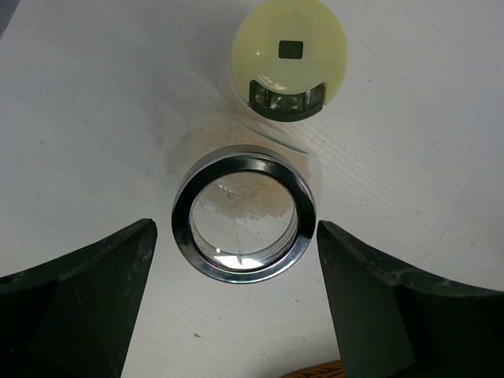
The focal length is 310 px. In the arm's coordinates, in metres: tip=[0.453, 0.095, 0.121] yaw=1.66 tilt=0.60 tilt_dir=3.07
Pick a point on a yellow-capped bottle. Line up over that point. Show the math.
Yellow-capped bottle: at (290, 59)
Where the gripper would land: (226, 176)
Error right in the picture: about 0.023 m
Error up in the picture: about 0.074 m
Picture right, in the arm's axes = (cos(yaw), sin(yaw)) = (cos(1.66), sin(1.66)) = (-0.089, 0.996)
Picture up, in the arm's axes = (-sin(yaw), cos(yaw)) = (-0.996, -0.089)
Move = error right * picture right + error up * picture up = 0.023 * (-0.089, 0.996) + 0.074 * (-0.996, -0.089) = (-0.076, 0.016) m
New position = tip + move = (0.453, 0.095) + (-0.076, 0.016) = (0.377, 0.111) m
Distance to move = sqrt((-0.076)^2 + 0.016^2) = 0.078 m
Lined up before moving (within 0.02 m)? 0.078 >= 0.02, so no
